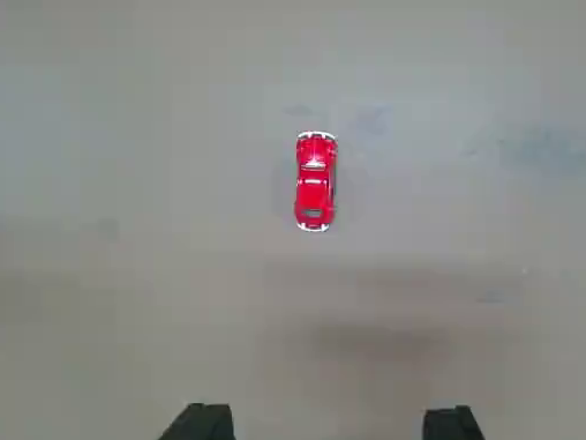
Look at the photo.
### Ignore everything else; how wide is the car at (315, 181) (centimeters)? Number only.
4.4

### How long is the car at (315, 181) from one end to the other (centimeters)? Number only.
11.6

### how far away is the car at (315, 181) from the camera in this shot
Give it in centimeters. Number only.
51.0

